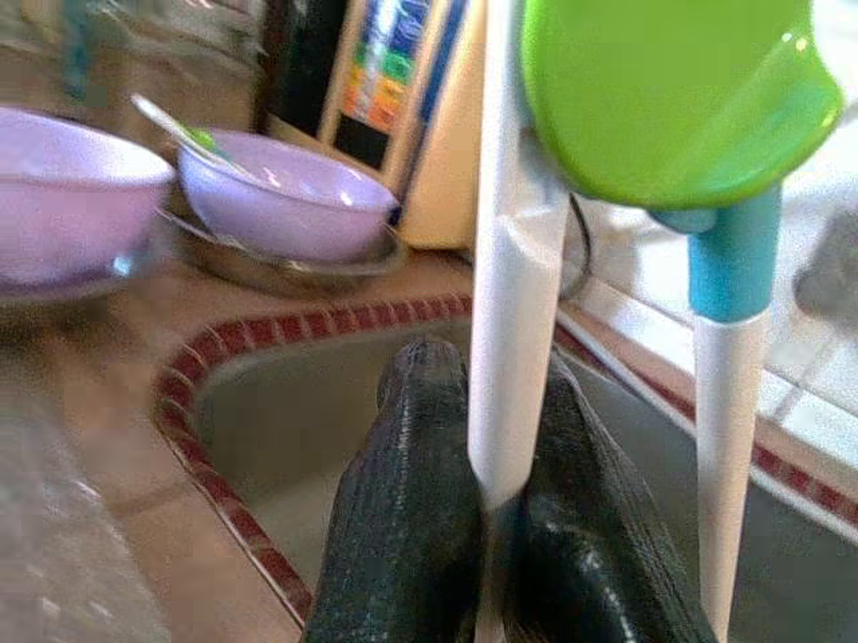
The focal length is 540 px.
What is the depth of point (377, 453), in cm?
6.3
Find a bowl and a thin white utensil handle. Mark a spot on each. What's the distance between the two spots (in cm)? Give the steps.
Bowl: at (309, 208), depth: about 31.0 cm
Thin white utensil handle: at (731, 348), depth: about 6.9 cm
Offset in the image plane: about 12.6 cm
Depth offset = 31.0 - 6.9 = 24.1 cm
Straight-line distance = sqrt(offset in the image plane^2 + depth offset^2) = sqrt(12.6^2 + 24.1^2) = 27.2 cm
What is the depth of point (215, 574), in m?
0.154
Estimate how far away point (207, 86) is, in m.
0.429
